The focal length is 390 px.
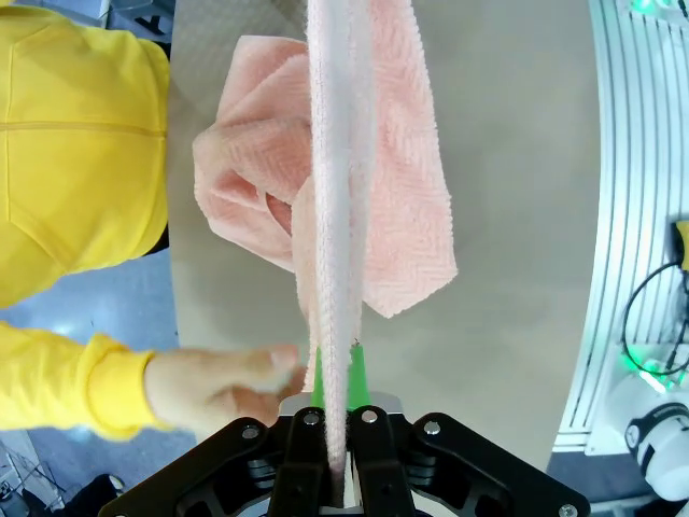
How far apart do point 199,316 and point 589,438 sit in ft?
2.48

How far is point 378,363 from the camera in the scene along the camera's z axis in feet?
1.71

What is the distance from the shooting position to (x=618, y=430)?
538 mm

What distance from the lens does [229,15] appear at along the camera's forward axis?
0.47 metres

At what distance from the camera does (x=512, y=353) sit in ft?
1.56

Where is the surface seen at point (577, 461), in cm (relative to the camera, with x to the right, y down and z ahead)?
(116.9, 98.2, 152.7)

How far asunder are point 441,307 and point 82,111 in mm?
509

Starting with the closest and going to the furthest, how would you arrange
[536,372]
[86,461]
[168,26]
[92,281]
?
[536,372] → [168,26] → [92,281] → [86,461]

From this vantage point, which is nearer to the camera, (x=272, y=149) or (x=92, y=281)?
(x=272, y=149)

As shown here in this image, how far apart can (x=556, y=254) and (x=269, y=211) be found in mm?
357

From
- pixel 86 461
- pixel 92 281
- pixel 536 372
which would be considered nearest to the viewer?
pixel 536 372

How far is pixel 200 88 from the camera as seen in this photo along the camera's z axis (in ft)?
1.63

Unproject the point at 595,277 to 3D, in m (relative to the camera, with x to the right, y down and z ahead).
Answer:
(0.422, 0.021, 0.559)

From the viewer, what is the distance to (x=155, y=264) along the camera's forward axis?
1.62m

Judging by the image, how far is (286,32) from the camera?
454mm

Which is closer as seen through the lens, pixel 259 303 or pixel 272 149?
pixel 272 149

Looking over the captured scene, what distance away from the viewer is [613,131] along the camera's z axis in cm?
50.3

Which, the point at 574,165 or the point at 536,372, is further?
the point at 536,372

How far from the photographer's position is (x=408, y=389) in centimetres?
51.8

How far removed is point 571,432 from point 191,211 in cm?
78.7

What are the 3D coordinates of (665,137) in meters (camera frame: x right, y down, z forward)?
(0.552, -0.218, 0.478)

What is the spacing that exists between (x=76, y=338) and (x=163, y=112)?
197.4 centimetres

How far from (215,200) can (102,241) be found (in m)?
0.19
